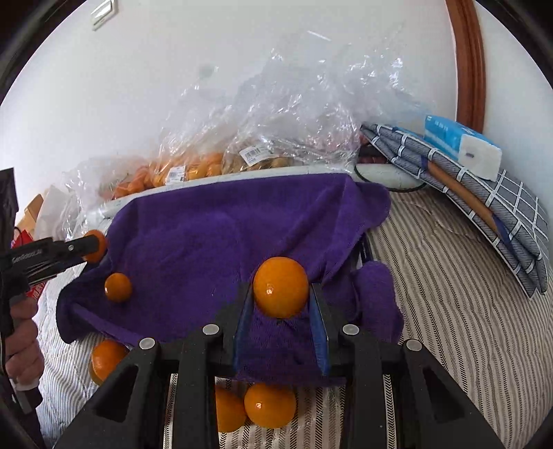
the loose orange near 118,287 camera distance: 6.6 inches.
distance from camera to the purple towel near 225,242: 8.6 inches.
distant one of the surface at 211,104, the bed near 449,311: The surface at 211,104.
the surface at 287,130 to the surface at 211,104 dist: 6.8 inches.
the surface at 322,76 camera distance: 8.3 inches.
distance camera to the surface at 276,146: 10.8 inches.
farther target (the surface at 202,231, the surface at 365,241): The surface at 202,231.
